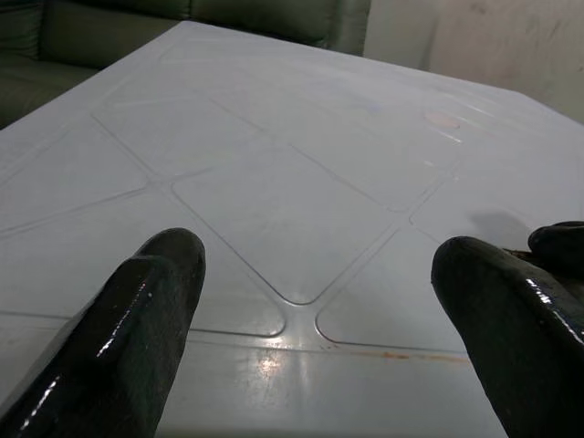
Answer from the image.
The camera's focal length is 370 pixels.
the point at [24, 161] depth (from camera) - 19 centimetres
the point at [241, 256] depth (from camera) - 16 centimetres
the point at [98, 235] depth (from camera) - 15 centimetres
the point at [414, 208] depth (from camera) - 24 centimetres
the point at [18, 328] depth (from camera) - 11 centimetres
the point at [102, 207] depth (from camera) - 17 centimetres
